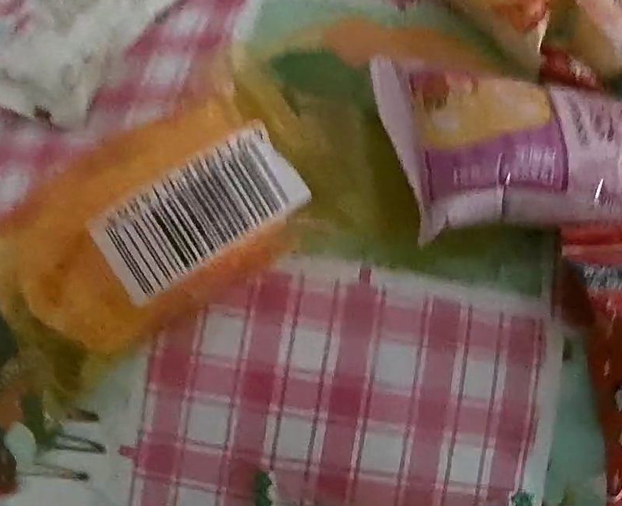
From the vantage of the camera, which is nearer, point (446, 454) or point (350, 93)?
point (446, 454)

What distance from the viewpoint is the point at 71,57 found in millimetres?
169

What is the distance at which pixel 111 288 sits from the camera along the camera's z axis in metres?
0.116

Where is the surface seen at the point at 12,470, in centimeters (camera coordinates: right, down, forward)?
(-10.6, 6.8, 13.3)

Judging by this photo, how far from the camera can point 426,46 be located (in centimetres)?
18.5

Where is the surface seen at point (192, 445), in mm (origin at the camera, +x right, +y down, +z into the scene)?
(-37, 57, 135)

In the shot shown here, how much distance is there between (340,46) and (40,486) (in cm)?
19.7

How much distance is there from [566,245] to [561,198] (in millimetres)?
16

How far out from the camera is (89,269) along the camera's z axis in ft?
0.376

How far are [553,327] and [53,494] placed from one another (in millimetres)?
179

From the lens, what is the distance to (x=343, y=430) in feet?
0.447

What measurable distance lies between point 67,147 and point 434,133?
0.137 meters

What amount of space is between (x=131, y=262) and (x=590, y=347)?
0.143m

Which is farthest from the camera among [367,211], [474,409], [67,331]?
[367,211]

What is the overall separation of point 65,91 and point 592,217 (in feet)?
0.624

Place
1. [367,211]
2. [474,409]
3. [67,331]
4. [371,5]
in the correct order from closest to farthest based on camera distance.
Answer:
[67,331]
[474,409]
[367,211]
[371,5]

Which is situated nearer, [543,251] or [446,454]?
[446,454]

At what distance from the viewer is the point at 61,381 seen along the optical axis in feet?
0.435

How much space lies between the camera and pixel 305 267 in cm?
15.4

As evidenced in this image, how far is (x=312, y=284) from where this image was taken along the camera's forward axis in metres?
0.152

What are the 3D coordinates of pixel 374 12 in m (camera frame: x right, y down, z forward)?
(0.026, -0.106, 0.191)

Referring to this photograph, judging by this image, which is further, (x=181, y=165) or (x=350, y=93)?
(x=350, y=93)

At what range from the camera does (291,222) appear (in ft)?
0.442
